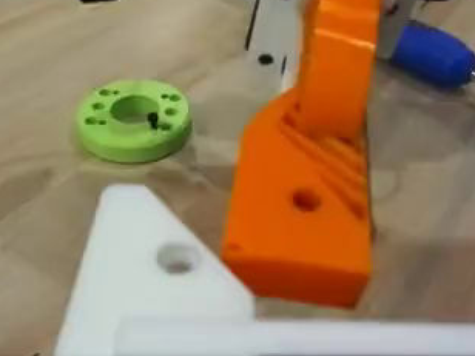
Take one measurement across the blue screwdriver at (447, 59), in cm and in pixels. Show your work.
Actual span: about 4.6 cm
Endpoints: (436, 85), (457, 38)
Apparent span = sqrt((457 - 436)^2 + (85 - 38)^2) = 51 px
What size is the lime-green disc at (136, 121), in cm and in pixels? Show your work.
Actual span: about 8.6 cm
Endpoints: (77, 121), (190, 121)
Apparent span = 190 - 77 = 113 px
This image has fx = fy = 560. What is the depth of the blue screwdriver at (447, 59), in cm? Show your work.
Depth = focal length * actual span / apparent span = 560 * 4.6 / 51 = 50.5 cm
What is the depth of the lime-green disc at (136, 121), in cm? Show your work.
Depth = focal length * actual span / apparent span = 560 * 8.6 / 113 = 42.6 cm
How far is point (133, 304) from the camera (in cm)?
10.0
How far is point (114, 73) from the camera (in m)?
0.520
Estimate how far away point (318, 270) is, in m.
0.118
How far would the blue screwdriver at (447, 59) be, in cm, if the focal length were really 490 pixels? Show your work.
Depth = focal length * actual span / apparent span = 490 * 4.6 / 51 = 44.2 cm
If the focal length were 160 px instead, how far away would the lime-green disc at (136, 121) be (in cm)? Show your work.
Depth = focal length * actual span / apparent span = 160 * 8.6 / 113 = 12.2 cm
